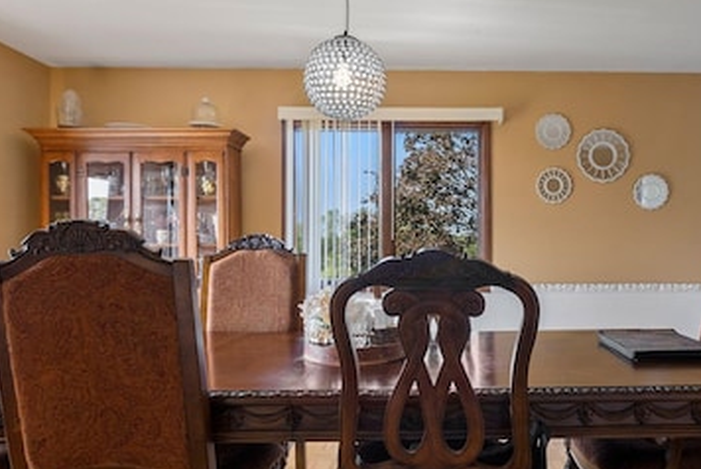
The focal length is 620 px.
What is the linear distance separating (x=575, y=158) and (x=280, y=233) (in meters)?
2.07

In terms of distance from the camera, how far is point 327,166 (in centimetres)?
427

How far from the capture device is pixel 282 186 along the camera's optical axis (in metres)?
4.32

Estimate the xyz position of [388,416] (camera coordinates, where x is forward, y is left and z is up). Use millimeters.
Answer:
(1317, -86, -385)

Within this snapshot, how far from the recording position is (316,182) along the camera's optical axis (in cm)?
427

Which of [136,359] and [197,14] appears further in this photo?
[197,14]

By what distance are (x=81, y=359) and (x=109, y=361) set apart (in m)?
0.05

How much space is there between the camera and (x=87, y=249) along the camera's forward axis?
1.33 meters

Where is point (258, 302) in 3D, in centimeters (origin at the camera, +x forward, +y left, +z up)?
(255, 35, -27)

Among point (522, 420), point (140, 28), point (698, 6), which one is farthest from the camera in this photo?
point (140, 28)

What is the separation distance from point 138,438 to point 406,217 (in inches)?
119

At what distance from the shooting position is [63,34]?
3769mm

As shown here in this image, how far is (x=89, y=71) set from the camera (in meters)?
4.47

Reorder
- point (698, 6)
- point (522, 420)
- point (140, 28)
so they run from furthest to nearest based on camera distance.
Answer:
1. point (140, 28)
2. point (698, 6)
3. point (522, 420)

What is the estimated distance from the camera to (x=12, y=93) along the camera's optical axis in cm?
414

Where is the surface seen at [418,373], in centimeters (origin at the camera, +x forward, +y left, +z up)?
(129, -14, -29)

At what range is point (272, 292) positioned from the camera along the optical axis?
2546mm

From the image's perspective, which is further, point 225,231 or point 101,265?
point 225,231

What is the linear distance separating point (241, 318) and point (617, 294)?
2666mm

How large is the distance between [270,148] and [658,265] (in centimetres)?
276

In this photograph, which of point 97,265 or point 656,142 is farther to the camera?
point 656,142

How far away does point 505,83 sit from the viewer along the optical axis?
4.18m

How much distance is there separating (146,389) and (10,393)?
30 cm
